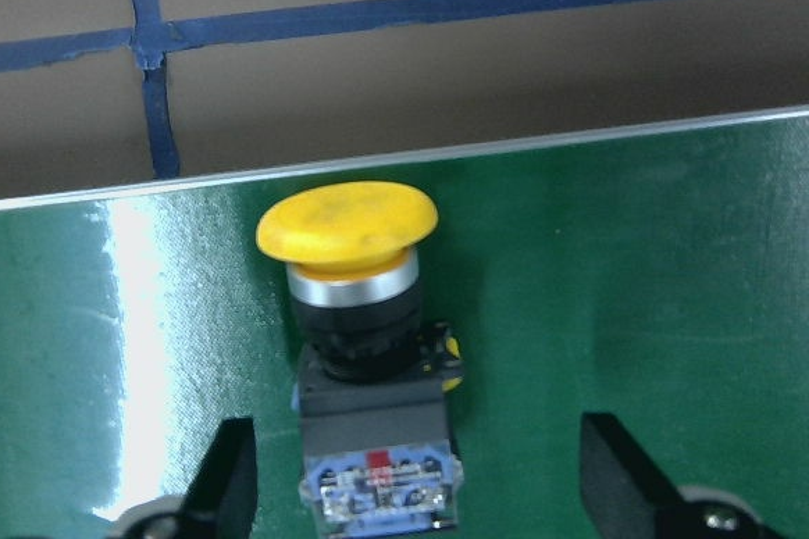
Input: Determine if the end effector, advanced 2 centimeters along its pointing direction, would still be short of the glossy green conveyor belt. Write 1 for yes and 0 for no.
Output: 0
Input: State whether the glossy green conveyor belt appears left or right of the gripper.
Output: Right.
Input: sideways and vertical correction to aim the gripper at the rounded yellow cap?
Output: Left 1.7 centimeters / up 5.5 centimeters.
